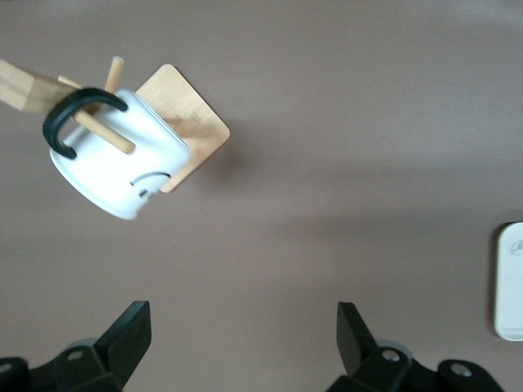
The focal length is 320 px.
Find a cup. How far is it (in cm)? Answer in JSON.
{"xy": [117, 180], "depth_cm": 26.0}
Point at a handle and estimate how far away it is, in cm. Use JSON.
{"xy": [77, 100], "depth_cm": 22.5}
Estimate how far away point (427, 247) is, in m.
0.566
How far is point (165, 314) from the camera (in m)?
0.592
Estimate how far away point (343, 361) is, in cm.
13.5
